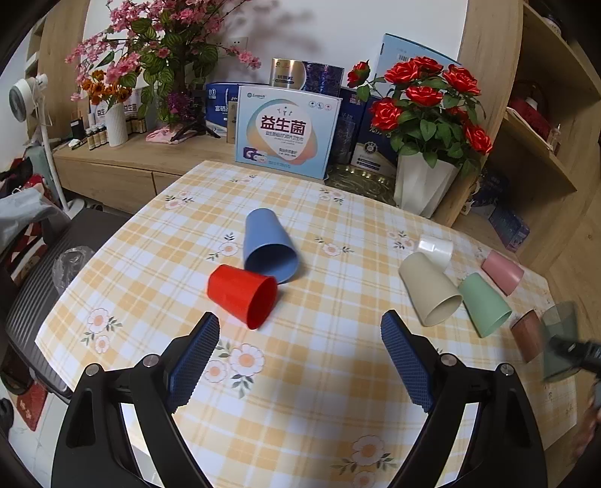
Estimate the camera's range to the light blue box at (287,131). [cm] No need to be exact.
57
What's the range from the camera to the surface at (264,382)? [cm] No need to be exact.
21
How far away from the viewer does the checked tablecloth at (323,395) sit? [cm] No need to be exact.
21
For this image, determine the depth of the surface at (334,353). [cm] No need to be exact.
25
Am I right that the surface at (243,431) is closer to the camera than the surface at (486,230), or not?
yes
